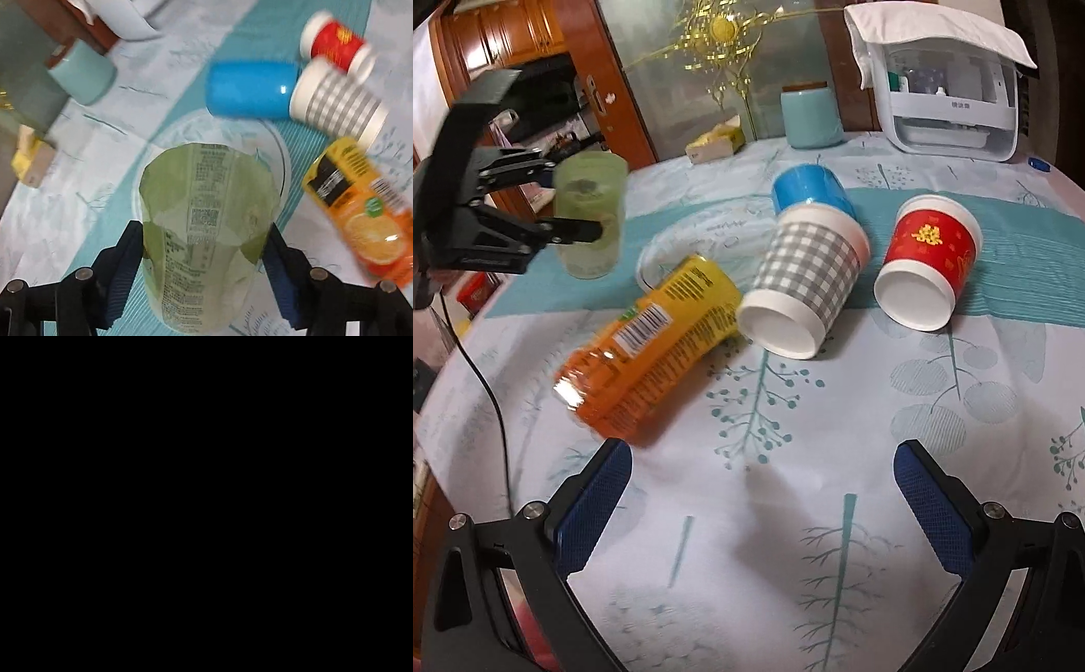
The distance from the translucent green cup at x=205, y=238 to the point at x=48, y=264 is 44.8cm.
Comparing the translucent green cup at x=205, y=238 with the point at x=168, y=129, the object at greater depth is the point at x=168, y=129.
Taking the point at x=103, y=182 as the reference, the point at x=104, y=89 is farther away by 14.4cm.
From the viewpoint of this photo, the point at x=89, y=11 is 49.8cm away.
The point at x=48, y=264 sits 38.1cm from the camera.
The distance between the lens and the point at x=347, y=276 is 19.3cm.
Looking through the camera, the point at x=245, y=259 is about 10.1cm away.
